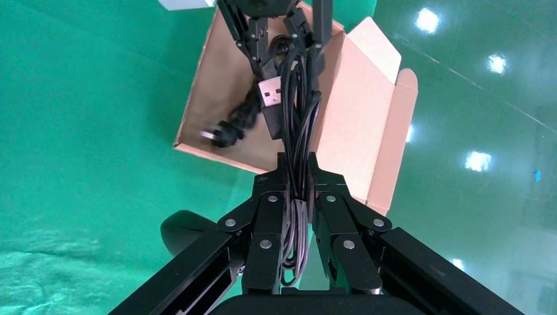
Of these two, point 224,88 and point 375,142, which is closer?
point 224,88

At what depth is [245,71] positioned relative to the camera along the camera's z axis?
41.4 cm

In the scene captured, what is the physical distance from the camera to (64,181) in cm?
32.5

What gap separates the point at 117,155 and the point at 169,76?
120mm

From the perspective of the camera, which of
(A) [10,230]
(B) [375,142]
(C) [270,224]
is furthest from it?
(B) [375,142]

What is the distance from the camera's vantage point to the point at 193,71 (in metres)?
0.38

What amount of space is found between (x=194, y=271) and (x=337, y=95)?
16.41 inches

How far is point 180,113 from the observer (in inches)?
14.91

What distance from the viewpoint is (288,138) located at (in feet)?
0.45

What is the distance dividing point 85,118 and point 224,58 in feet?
0.62

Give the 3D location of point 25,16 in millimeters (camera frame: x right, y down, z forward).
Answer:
(-272, -154, 304)

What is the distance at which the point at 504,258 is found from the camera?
2.443 ft

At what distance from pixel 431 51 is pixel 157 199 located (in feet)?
1.94

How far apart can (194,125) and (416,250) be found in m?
0.34

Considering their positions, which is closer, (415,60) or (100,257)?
(100,257)

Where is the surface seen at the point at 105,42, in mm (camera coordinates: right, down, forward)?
(-207, -140, 336)

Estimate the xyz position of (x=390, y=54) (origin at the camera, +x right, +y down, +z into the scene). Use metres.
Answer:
(0.196, -0.190, 0.507)

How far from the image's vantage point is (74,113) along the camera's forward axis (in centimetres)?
32.7

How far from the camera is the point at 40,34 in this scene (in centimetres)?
31.0

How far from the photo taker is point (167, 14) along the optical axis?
36.5 centimetres

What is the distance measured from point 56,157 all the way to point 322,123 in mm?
345

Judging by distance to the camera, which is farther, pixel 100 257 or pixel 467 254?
pixel 467 254

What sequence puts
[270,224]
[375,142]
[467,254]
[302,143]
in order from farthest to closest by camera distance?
[467,254] > [375,142] > [302,143] > [270,224]
